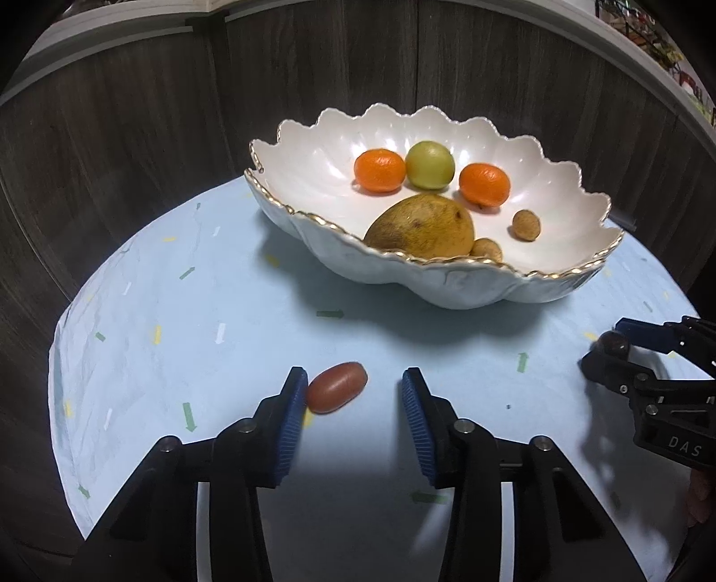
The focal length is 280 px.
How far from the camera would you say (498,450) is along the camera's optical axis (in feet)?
0.22

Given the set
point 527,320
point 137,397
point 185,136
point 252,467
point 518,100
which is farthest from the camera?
point 185,136

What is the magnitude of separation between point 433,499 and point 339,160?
0.28 m

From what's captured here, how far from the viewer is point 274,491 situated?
9.5cm

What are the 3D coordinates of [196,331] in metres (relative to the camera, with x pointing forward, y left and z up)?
(0.148, 0.096, -0.016)

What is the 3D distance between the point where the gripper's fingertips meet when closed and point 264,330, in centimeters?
5.7

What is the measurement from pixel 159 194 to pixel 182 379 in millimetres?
377

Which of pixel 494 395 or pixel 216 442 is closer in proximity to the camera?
pixel 216 442

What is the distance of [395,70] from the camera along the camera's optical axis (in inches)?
12.78

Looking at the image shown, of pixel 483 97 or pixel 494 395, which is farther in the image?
pixel 483 97

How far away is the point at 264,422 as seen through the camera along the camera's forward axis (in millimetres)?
81

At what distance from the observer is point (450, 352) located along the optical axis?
0.14 metres

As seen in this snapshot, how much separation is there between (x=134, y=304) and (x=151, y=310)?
0.078 feet

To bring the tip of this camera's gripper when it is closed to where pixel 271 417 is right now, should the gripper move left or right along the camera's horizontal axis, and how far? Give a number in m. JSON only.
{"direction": "left", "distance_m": 0.027}

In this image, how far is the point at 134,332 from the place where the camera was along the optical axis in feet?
0.47

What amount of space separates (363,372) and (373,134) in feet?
0.84

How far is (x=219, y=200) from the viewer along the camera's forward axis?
0.25 m

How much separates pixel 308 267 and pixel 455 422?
13.6cm

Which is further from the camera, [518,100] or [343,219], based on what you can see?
[518,100]

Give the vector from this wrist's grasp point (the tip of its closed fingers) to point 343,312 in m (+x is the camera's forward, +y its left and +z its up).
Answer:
(0.027, 0.006, 0.031)

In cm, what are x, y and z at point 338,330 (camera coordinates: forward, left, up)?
(15.0, 0.9, -1.4)

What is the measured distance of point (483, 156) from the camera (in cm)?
25.1

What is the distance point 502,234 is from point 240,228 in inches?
8.57

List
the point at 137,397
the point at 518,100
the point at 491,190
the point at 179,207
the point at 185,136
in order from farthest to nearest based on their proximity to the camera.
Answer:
the point at 185,136, the point at 518,100, the point at 179,207, the point at 491,190, the point at 137,397

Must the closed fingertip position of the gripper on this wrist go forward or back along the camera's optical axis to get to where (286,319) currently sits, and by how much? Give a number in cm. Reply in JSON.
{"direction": "forward", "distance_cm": 2.3}

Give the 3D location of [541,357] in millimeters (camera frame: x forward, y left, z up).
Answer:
(133, -110, -31)

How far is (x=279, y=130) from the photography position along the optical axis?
0.20 metres
